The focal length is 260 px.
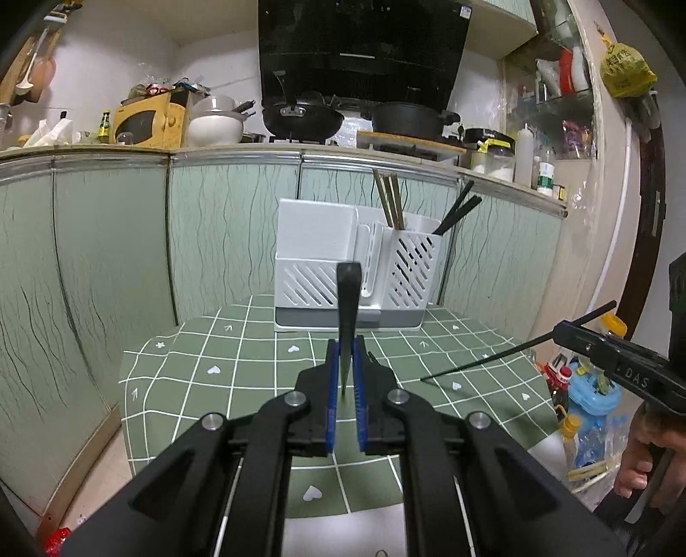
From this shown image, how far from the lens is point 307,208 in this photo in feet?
1.127

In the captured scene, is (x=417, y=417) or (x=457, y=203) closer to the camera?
(x=417, y=417)

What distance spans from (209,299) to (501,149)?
1095 mm

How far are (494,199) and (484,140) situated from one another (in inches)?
16.70

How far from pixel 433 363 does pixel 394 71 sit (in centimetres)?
117.8

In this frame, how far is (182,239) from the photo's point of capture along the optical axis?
2.423ft

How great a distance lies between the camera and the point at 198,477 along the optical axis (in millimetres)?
40

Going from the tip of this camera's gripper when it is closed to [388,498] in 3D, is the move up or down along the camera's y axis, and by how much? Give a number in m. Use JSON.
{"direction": "down", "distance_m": 0.137}

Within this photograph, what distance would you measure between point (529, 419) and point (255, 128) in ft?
4.627

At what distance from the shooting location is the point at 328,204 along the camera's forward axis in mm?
352

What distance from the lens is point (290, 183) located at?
68.0 centimetres

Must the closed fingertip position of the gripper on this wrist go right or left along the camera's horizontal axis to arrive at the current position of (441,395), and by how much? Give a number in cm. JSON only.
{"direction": "right", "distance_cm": 11.8}

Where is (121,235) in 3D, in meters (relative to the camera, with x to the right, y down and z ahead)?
(-0.599, -0.133, 0.519)

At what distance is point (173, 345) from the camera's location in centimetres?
29.2

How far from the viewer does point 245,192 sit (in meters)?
0.689

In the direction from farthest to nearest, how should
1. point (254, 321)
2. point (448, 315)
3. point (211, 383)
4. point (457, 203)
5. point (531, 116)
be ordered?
point (531, 116) > point (448, 315) > point (254, 321) > point (457, 203) > point (211, 383)

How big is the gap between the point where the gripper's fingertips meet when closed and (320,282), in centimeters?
23.5

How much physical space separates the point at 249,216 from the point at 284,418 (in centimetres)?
73.6

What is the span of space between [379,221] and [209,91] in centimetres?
138.6

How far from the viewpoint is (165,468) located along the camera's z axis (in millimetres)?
40

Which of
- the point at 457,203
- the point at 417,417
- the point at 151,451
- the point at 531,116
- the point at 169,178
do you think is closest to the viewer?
the point at 417,417

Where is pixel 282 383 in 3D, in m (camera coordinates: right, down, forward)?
(-0.068, 0.111, 0.276)

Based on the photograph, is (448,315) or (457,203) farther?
(448,315)

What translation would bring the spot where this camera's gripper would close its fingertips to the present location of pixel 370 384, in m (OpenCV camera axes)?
(0.009, -0.002, -0.049)

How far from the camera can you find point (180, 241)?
74.1 cm

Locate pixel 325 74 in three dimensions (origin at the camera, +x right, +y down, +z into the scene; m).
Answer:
(-0.082, -0.954, 0.923)

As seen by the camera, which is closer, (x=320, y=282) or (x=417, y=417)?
(x=417, y=417)
